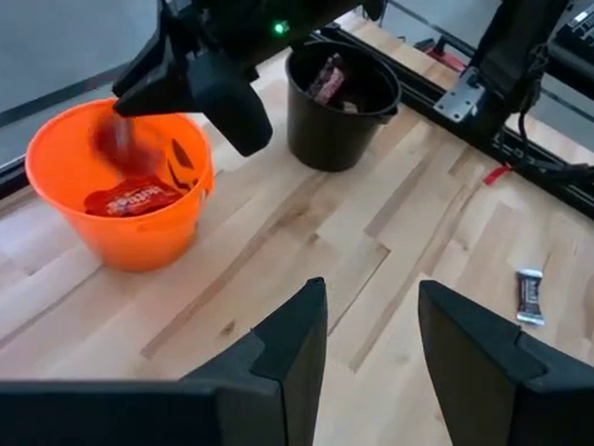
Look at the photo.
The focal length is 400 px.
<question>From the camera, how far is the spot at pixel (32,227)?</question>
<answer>44.0 cm</answer>
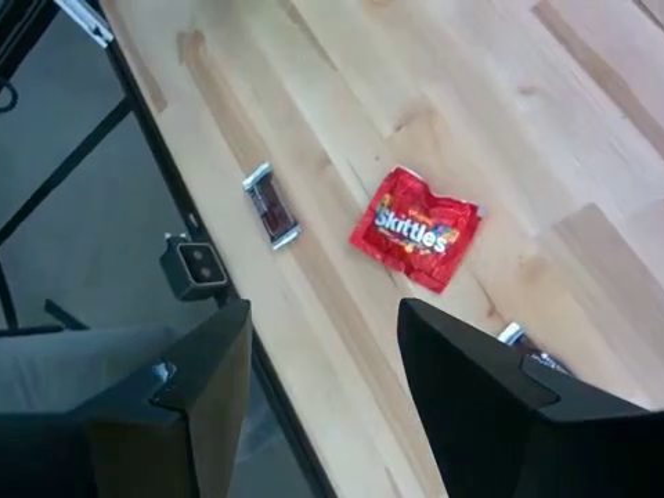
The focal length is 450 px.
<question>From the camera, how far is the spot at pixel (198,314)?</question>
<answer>148.8 cm</answer>
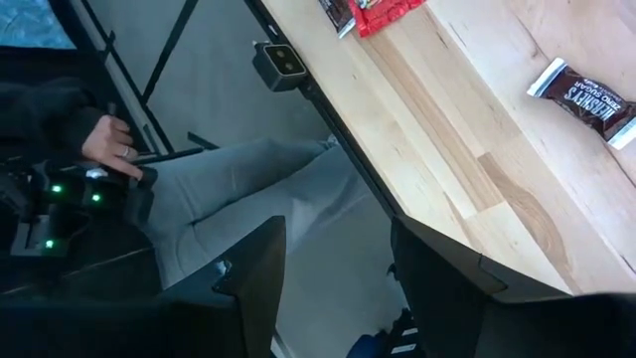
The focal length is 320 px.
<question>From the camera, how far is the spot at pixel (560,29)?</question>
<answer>24.3 cm</answer>
